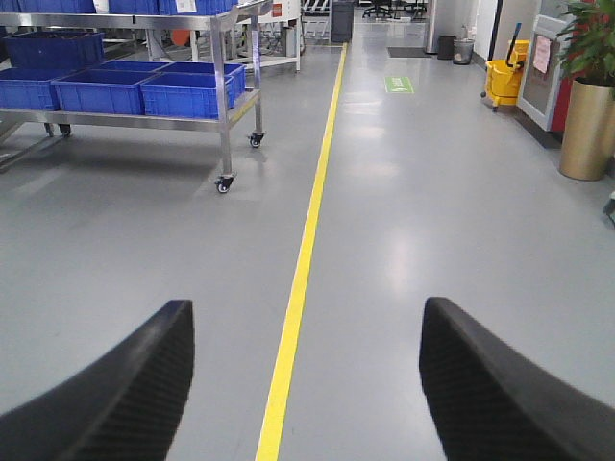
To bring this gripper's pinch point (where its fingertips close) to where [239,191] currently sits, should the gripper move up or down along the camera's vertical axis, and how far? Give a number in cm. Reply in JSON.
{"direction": "up", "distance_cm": 16.2}

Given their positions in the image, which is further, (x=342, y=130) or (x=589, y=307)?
(x=342, y=130)

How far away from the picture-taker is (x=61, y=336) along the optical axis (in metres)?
1.61

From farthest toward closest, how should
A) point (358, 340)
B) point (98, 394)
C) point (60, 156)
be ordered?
point (60, 156)
point (358, 340)
point (98, 394)

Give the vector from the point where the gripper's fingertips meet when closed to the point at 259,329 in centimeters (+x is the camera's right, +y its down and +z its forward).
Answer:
(-16.4, 36.6, 152.5)

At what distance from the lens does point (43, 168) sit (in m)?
2.91

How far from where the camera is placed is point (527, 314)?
5.713 ft

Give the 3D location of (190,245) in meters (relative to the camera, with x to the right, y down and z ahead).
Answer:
(-0.523, 0.135, 2.135)

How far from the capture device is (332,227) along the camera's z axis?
7.536ft

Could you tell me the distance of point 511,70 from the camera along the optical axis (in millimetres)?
3884

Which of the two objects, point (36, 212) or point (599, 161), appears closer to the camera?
point (36, 212)

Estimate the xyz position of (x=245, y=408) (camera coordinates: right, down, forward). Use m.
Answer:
(-0.175, 0.549, 1.358)

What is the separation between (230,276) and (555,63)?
262.5 cm

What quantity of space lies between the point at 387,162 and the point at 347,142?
0.43 meters

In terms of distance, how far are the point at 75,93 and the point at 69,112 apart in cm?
10.8

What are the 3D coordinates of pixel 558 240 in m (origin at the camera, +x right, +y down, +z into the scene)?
(1.163, 0.117, 2.219)

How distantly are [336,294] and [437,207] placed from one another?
3.058 ft

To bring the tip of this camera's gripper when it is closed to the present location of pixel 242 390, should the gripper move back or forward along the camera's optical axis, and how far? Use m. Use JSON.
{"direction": "forward", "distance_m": 1.293}

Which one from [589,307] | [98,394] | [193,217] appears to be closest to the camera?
[98,394]

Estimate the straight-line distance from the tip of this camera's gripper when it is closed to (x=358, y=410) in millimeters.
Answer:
1349

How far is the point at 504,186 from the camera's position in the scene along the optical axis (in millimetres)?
2741

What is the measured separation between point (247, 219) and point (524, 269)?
127.0cm

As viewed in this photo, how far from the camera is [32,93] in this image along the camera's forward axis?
2.58m

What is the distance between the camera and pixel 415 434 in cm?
129.0

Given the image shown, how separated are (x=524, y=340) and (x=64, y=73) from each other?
274.0cm

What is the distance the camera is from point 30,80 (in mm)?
2760

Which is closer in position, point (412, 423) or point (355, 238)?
point (412, 423)
